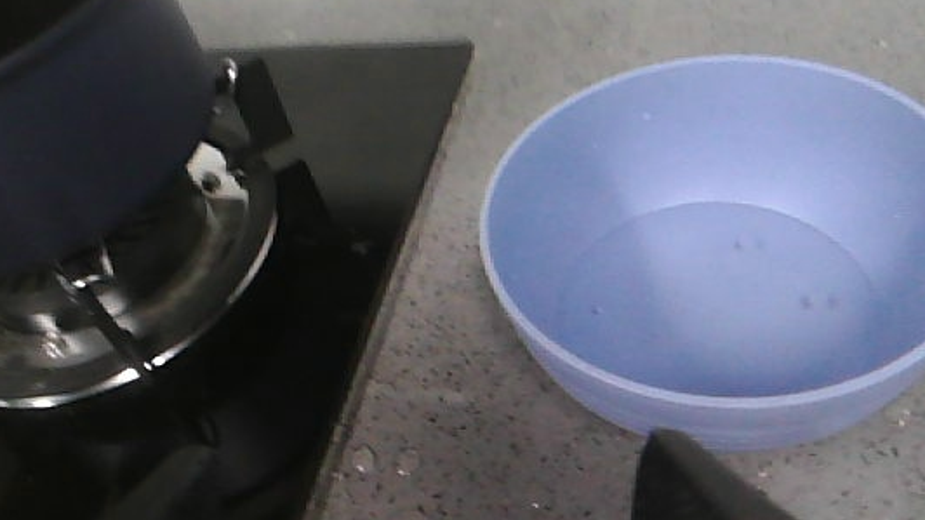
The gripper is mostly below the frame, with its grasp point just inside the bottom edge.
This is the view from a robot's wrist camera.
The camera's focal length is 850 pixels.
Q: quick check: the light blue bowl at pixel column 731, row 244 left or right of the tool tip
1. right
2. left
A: 1. right
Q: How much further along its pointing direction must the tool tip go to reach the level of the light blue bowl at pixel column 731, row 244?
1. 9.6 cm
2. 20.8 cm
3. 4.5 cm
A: 2. 20.8 cm
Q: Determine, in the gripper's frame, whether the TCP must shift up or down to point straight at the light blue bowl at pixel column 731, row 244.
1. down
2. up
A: 1. down
